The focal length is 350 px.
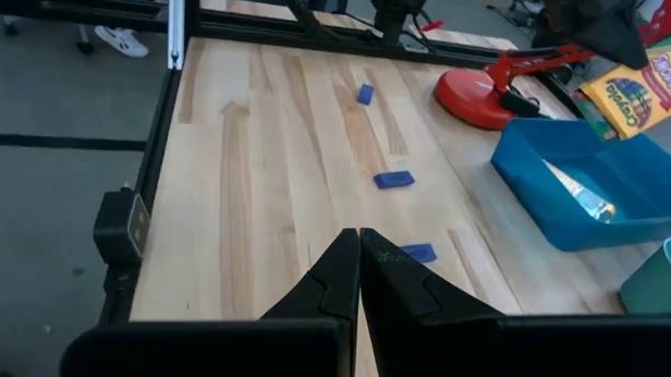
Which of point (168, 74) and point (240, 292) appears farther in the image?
point (168, 74)

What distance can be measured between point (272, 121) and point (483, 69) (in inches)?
19.67

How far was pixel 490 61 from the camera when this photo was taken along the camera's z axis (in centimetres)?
74.9

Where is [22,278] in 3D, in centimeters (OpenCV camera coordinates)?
(-93.0, 26.7, 103.4)

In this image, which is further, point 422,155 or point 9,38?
point 9,38

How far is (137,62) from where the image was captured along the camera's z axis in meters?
1.889

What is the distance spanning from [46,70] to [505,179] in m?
2.106

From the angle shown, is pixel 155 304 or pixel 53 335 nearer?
pixel 155 304

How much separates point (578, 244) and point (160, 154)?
49.4 cm

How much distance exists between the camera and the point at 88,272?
3.562 feet

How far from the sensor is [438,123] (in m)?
0.573

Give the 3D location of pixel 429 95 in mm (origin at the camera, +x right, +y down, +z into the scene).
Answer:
(165, -164, 629)

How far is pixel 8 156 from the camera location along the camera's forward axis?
1310mm

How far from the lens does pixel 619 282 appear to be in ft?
1.363

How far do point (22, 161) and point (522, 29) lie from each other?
164.57 inches

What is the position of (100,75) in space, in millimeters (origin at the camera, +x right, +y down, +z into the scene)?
(-1174, -564, 1752)

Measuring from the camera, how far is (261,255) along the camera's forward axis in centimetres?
34.1

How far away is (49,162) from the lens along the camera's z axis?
52.44 inches

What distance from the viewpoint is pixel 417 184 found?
0.462 m

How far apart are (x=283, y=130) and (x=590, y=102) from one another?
14.18 inches

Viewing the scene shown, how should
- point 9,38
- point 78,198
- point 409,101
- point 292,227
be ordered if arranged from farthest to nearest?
point 9,38, point 78,198, point 409,101, point 292,227

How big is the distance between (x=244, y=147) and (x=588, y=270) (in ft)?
1.430

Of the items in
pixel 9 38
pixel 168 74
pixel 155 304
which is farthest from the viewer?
pixel 9 38
